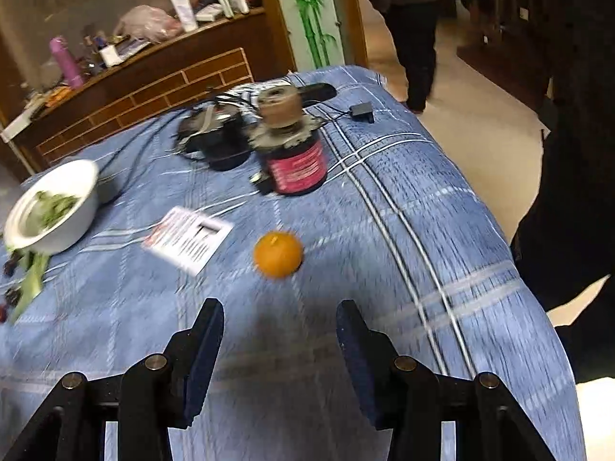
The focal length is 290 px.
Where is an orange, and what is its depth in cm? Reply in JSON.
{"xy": [278, 255], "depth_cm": 19.6}
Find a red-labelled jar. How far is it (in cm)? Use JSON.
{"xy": [293, 153], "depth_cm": 22.9}
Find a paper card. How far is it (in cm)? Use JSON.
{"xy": [189, 238], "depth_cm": 25.7}
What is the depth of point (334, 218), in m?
0.22
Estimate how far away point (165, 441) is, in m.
0.05
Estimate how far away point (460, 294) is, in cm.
14.7
